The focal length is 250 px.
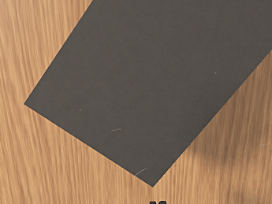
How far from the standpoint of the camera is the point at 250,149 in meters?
0.160

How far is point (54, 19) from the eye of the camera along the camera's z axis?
0.127 m

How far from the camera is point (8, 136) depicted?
5.45 inches

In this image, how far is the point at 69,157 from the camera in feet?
0.480

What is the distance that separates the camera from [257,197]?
6.69 inches

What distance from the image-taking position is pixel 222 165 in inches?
6.32

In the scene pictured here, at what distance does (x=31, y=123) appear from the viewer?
0.138 meters

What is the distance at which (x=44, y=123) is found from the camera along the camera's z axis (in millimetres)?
139
